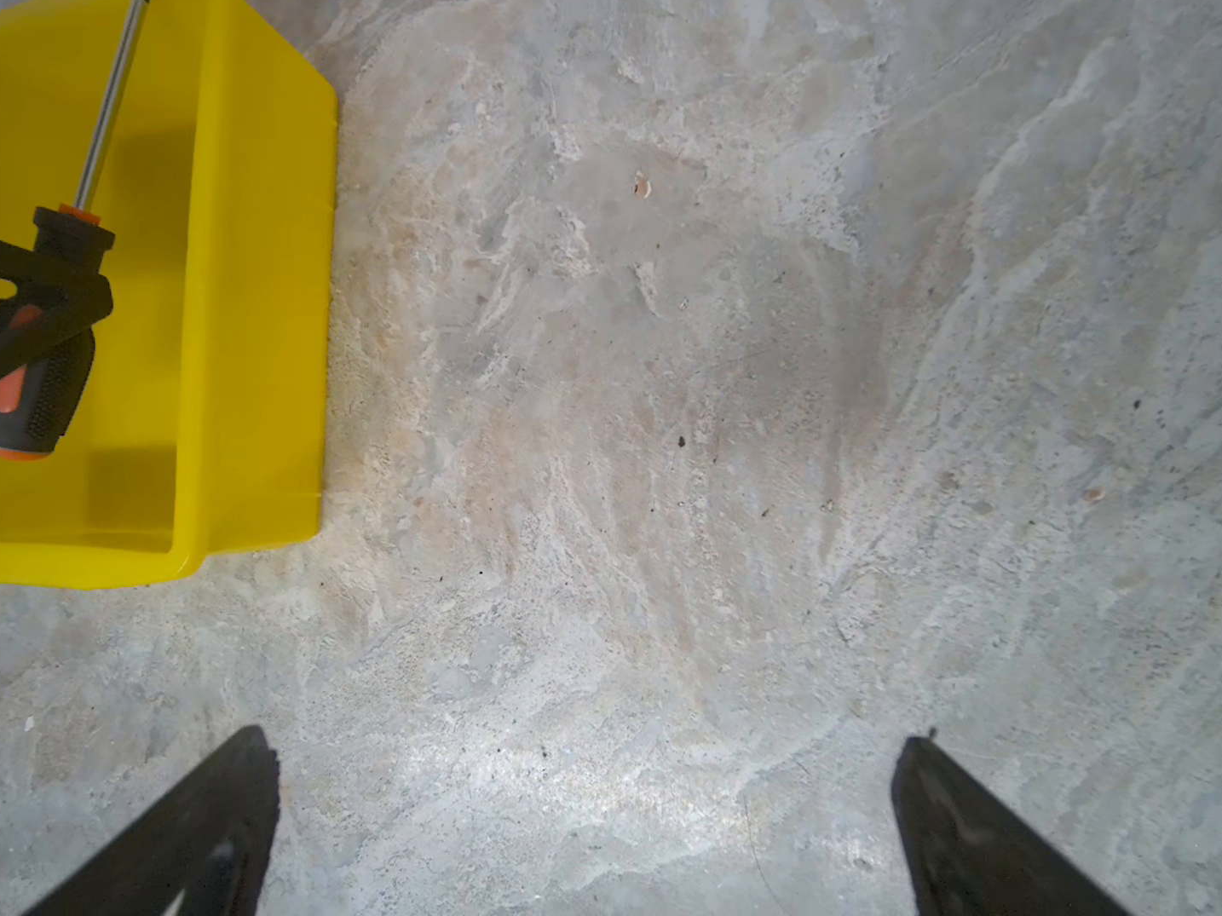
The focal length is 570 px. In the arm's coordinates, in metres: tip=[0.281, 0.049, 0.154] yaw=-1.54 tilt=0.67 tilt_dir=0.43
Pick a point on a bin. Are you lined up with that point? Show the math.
Bin: pixel (181, 470)
Spot straight below the gripper: (703, 617)
Error right in the image ≈ -0.187 m
Error up in the image ≈ 0.055 m
Image right, in the arm's axes = (cos(yaw), sin(yaw)) = (cos(-1.54), sin(-1.54)) = (0.031, -1.000)
Image up, in the arm's axes = (-sin(yaw), cos(yaw)) = (1.000, 0.031)
Move = error right × image right + error up × image up = -0.187 × (0.031, -1.000) + 0.055 × (1.000, 0.031) = (0.049, 0.189) m
Goal = tip + move = (0.281, 0.049) + (0.049, 0.189) = (0.330, 0.238) m
Length of the move = √(0.049² + 0.189²) = 0.195 m
Lined up (within 0.02 m)? 0.195 ≥ 0.02, so no
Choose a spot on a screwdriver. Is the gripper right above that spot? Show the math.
Screwdriver: pixel (28, 406)
Spot straight below the gripper: (703, 617)
Error right in the image ≈ -0.284 m
Error up in the image ≈ 0.084 m
Image right, in the arm's axes = (cos(yaw), sin(yaw)) = (cos(-1.54), sin(-1.54)) = (0.031, -1.000)
Image up, in the arm's axes = (-sin(yaw), cos(yaw)) = (1.000, 0.031)
Move = error right × image right + error up × image up = -0.284 × (0.031, -1.000) + 0.084 × (1.000, 0.031) = (0.075, 0.287) m
Goal = tip + move = (0.281, 0.049) + (0.075, 0.287) = (0.356, 0.336) m
Length of the move = √(0.075² + 0.287²) = 0.297 m
Lined up (within 0.02 m)? 0.297 ≥ 0.02, so no
